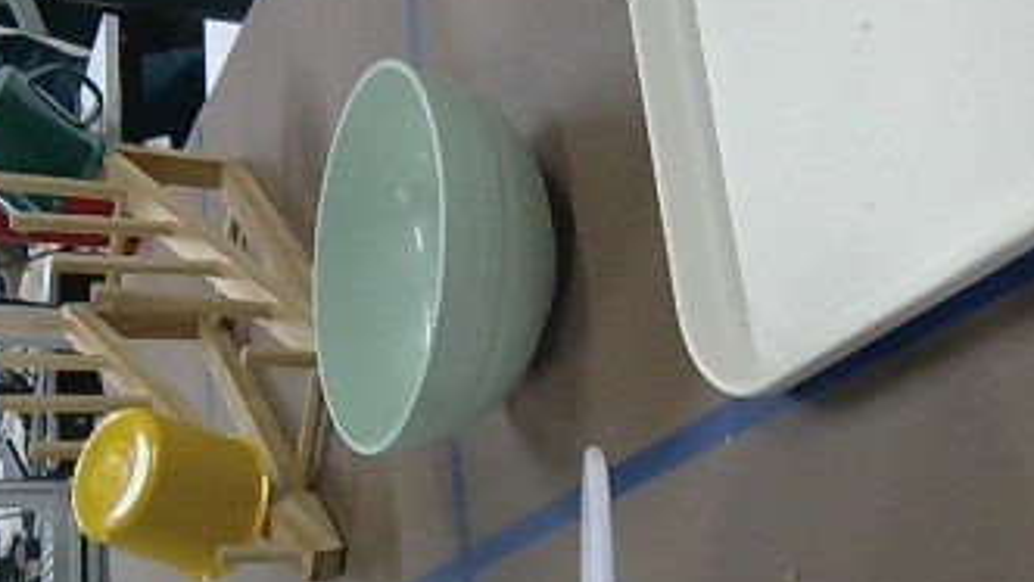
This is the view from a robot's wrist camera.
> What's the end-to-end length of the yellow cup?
9.3 cm
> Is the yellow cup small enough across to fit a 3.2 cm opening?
no
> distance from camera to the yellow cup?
67.3 cm
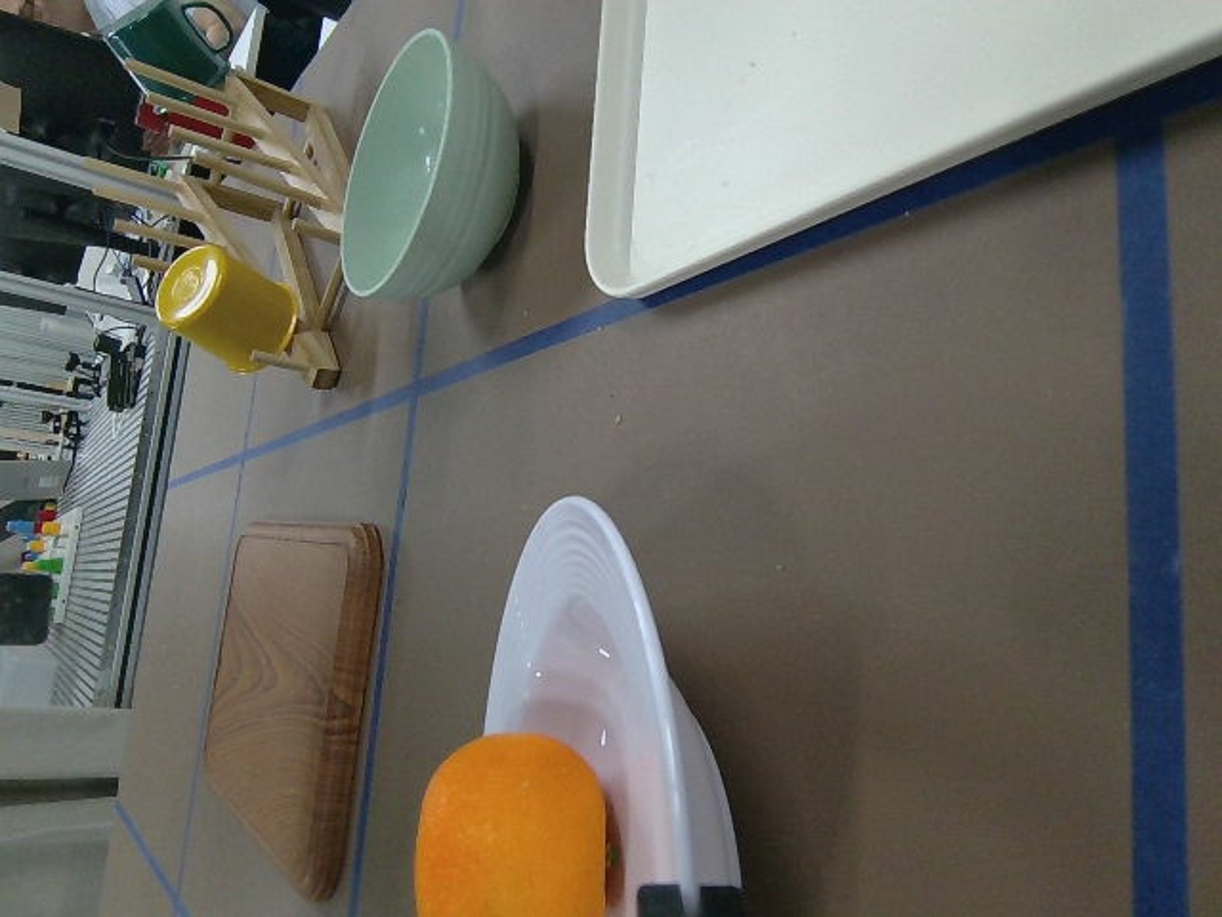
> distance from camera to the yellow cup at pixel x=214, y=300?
59.6 cm
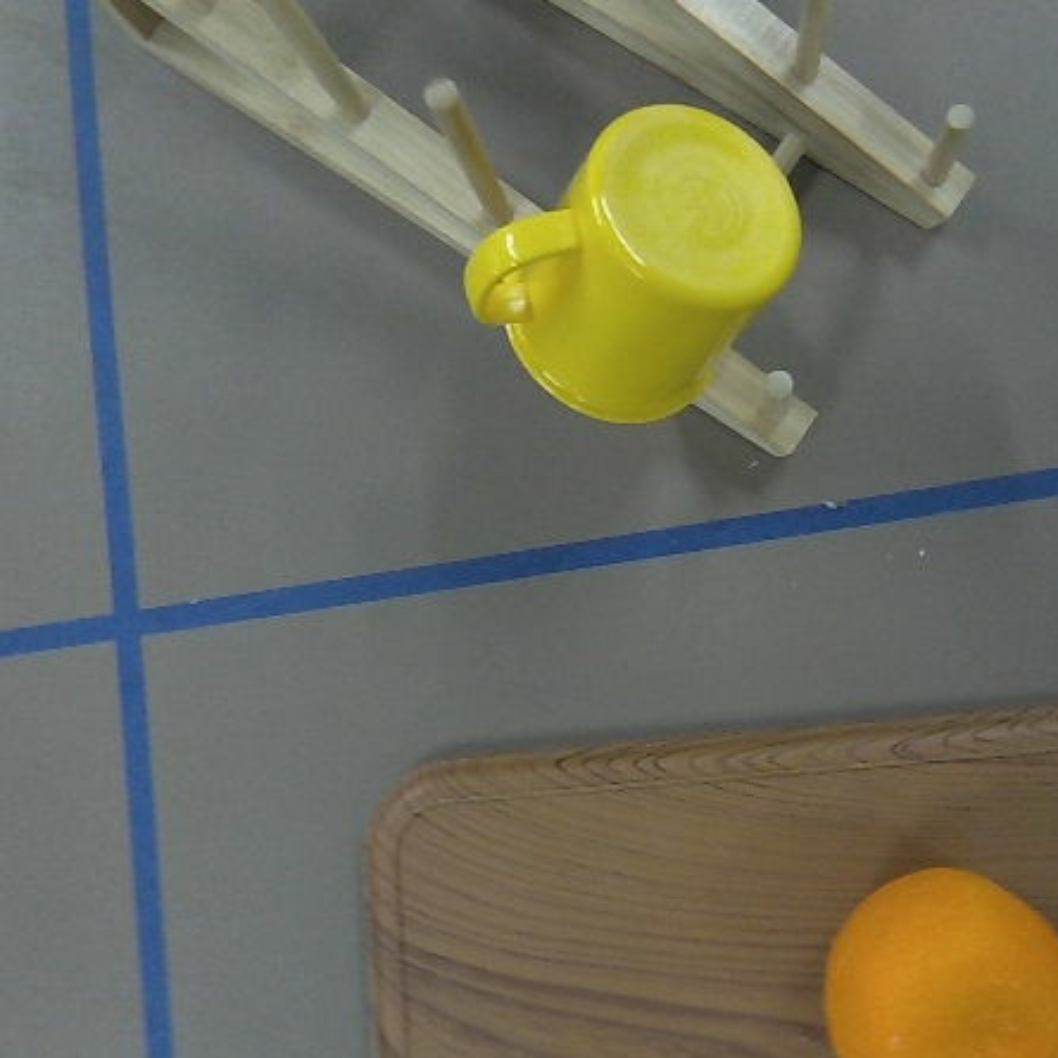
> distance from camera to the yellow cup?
30.0 cm
